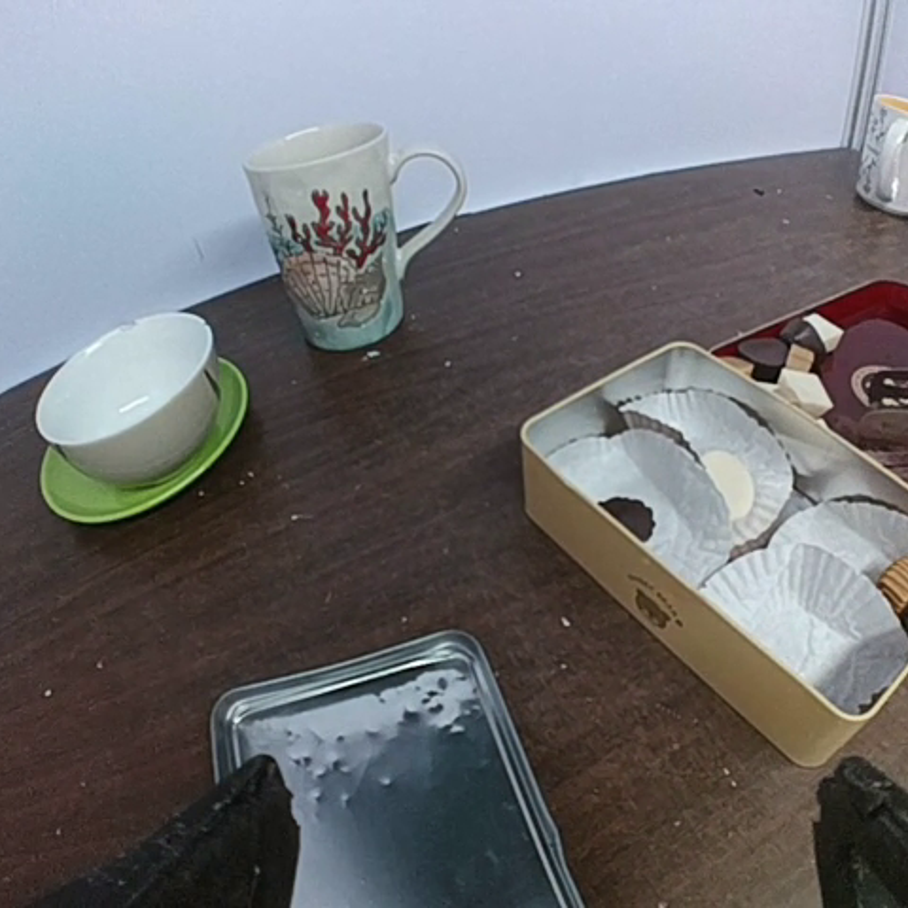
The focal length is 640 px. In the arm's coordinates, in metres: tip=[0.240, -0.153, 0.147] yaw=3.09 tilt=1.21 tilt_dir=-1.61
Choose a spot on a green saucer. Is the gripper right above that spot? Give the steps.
Green saucer: at (76, 496)
Spot straight below the gripper: (565, 902)
Error right in the picture ≈ -0.291 m
Error up in the picture ≈ 0.177 m
Picture right, in the arm's axes = (cos(yaw), sin(yaw)) = (cos(3.09), sin(3.09)) = (-0.999, 0.052)
Picture up, in the arm's axes = (-sin(yaw), cos(yaw)) = (-0.052, -0.999)
Move = error right * picture right + error up * picture up = -0.291 * (-0.999, 0.052) + 0.177 * (-0.052, -0.999) = (0.282, -0.192) m
New position = tip + move = (0.240, -0.153) + (0.282, -0.192) = (0.522, -0.345) m
Distance to move = sqrt(0.282^2 + (-0.192)^2) = 0.341 m
Lined up (within 0.02 m)? 0.341 >= 0.02, so no
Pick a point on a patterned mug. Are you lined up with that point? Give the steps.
Patterned mug: at (320, 180)
Spot straight below the gripper: (565, 902)
Error right in the picture ≈ -0.136 m
Error up in the picture ≈ 0.315 m
Picture right, in the arm's axes = (cos(yaw), sin(yaw)) = (cos(3.09), sin(3.09)) = (-0.999, 0.052)
Picture up, in the arm's axes = (-sin(yaw), cos(yaw)) = (-0.052, -0.999)
Move = error right * picture right + error up * picture up = -0.136 * (-0.999, 0.052) + 0.315 * (-0.052, -0.999) = (0.119, -0.322) m
New position = tip + move = (0.240, -0.153) + (0.119, -0.322) = (0.359, -0.475) m
Distance to move = sqrt(0.119^2 + (-0.322)^2) = 0.343 m
Lined up (within 0.02 m)? 0.343 >= 0.02, so no
